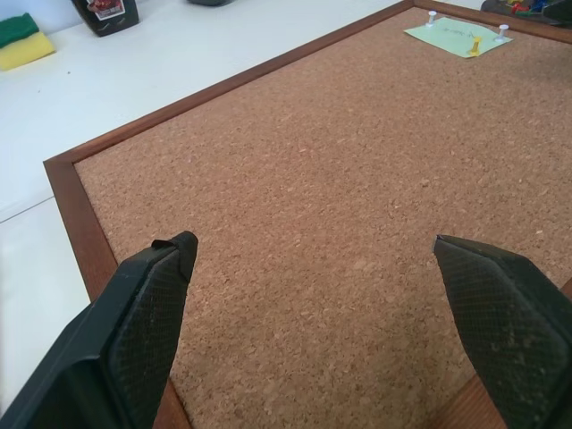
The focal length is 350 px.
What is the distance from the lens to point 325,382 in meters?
0.132

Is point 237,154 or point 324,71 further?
point 324,71

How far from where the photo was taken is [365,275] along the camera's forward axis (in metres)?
0.160

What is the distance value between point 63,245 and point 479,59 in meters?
0.329

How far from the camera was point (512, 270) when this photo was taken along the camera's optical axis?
7.1 centimetres

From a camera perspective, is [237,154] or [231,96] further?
[231,96]

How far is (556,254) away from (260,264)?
0.133m

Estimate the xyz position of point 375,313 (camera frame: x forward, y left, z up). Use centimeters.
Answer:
(14.7, -3.7, -4.1)

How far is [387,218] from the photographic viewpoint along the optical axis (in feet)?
0.592

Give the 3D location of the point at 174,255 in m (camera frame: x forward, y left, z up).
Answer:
(0.091, 0.029, -0.010)

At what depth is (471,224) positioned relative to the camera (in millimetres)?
170

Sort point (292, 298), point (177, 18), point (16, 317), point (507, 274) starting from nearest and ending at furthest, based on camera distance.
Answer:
point (507, 274) → point (292, 298) → point (16, 317) → point (177, 18)

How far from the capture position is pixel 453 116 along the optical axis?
0.758 feet

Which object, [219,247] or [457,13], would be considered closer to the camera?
[219,247]

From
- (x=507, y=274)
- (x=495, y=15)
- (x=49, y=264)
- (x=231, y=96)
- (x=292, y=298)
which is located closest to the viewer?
(x=507, y=274)

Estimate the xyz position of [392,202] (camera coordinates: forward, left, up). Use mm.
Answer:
(187, -57, 7)

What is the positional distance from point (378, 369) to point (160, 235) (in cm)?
13.0

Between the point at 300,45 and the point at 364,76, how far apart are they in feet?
0.364

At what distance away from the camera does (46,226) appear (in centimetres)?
22.2

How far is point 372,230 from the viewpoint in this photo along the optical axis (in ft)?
0.580

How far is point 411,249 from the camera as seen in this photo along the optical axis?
166 mm

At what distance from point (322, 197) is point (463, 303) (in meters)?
0.115
